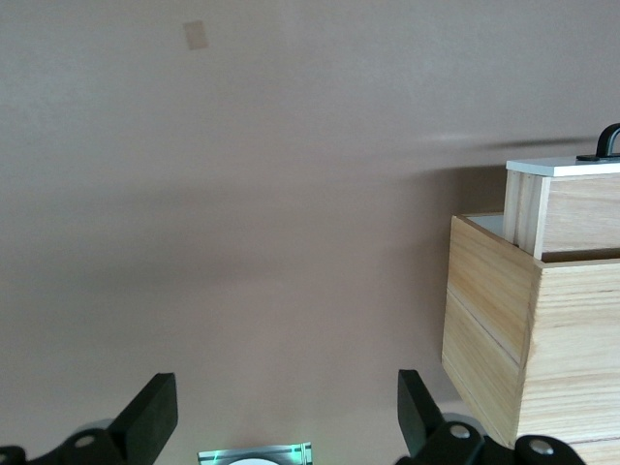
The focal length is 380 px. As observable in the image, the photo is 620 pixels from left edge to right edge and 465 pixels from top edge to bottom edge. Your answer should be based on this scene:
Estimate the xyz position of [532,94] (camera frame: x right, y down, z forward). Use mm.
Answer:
(293, -190, 498)

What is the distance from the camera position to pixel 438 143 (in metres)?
0.51

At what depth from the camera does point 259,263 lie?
0.55 m

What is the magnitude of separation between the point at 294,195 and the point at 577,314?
34.9 centimetres

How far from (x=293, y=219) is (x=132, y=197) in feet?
0.72

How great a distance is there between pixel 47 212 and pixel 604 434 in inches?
28.64

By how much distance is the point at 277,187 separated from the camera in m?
0.51

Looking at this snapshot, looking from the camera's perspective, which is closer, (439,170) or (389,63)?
(389,63)

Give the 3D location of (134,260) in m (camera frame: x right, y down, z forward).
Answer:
(-0.255, 0.033, 0.532)

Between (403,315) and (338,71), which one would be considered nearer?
(338,71)

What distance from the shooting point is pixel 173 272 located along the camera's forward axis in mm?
542

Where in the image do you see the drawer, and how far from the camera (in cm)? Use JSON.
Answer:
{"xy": [571, 208], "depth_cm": 41.5}

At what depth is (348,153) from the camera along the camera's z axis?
1.661 feet

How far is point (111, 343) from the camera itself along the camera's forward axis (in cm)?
57.0

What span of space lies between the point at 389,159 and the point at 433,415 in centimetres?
43.4

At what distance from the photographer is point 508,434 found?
41.5cm

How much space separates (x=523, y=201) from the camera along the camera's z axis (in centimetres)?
38.7
